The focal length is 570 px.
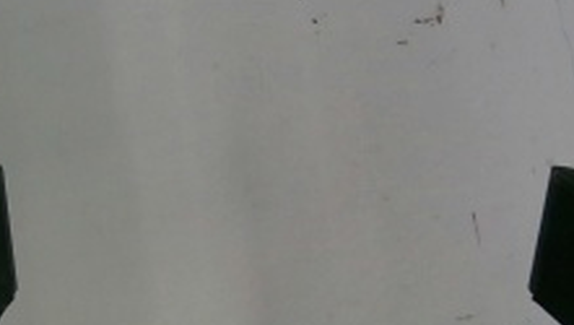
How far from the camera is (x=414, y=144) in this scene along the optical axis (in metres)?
0.264

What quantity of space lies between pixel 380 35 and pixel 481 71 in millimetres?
49

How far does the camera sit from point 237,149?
0.836ft

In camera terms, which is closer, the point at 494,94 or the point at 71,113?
the point at 71,113

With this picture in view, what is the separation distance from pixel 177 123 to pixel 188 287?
2.89 inches

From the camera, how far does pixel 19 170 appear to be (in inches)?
9.59

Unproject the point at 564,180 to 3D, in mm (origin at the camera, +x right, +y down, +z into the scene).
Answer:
(42, 3, 92)

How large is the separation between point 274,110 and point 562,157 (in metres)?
0.132

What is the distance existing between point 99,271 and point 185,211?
0.046 m

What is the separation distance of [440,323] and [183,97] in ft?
0.498

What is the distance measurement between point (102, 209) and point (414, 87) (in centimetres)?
15.2

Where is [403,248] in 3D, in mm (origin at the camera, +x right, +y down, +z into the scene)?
(51, 38, 259)

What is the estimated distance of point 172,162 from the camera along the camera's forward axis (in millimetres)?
251

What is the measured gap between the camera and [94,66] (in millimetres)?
251

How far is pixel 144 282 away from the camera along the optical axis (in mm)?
245

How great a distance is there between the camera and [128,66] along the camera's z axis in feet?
0.828

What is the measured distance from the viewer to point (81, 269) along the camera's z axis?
24.3 centimetres

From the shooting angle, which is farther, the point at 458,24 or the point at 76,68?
the point at 458,24

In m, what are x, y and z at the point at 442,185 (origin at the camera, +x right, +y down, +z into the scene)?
(0.069, 0.010, 0.263)

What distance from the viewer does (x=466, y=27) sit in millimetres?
271
